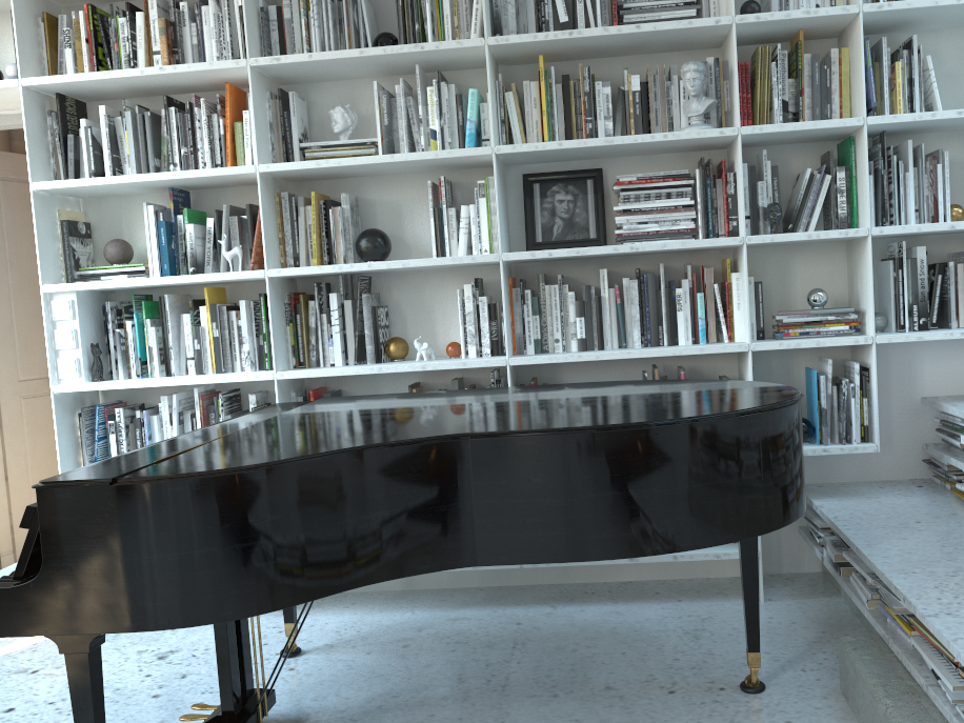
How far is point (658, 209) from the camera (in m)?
3.392
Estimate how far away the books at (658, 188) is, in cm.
339.9
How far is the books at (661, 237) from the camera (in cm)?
340.4
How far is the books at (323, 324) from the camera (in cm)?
351.7
